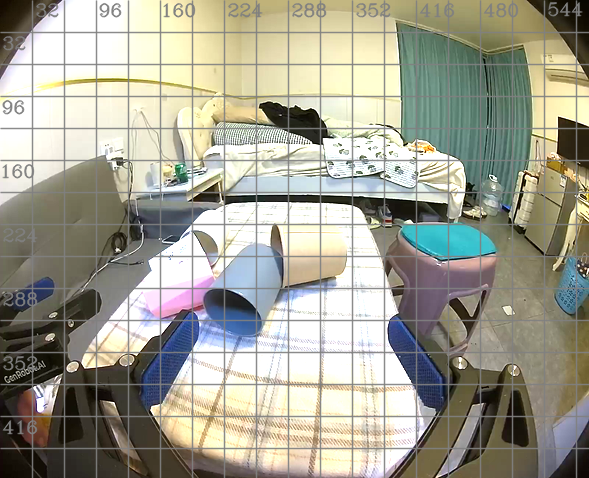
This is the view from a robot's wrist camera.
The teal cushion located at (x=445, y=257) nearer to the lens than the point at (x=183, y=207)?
Yep
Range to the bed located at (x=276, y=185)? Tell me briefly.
Looks like 1.500 m.
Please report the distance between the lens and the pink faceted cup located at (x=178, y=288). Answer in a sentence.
Its depth is about 0.239 m.
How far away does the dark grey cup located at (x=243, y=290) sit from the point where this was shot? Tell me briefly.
Around 0.210 m.
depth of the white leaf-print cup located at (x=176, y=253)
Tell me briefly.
Approximately 0.291 m.
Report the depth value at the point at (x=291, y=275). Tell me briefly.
0.273 m, roughly.
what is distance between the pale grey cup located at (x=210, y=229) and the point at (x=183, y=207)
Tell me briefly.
Best guess: 0.614 m.
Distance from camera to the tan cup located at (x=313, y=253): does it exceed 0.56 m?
Nope
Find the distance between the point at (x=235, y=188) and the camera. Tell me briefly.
1.552 m from the camera.
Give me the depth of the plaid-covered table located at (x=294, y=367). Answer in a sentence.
The plaid-covered table located at (x=294, y=367) sits about 0.201 m away.
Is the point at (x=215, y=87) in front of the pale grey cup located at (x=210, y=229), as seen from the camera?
Nope
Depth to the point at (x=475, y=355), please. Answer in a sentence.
It's roughly 0.619 m from the lens.
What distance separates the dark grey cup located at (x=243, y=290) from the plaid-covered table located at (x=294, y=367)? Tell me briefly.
approx 0.092 m
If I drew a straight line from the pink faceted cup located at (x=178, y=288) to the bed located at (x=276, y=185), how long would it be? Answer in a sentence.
My estimate is 1.345 m.
